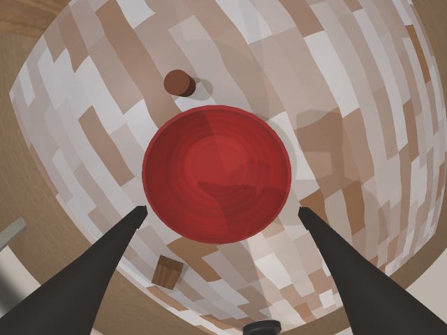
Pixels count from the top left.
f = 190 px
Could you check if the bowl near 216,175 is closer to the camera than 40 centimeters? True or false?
True
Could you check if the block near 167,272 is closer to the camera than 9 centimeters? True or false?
False
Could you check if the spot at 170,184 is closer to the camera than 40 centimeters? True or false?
True
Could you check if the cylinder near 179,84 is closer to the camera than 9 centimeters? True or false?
False
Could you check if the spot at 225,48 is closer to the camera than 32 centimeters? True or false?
True
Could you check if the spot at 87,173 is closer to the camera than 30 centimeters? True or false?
True
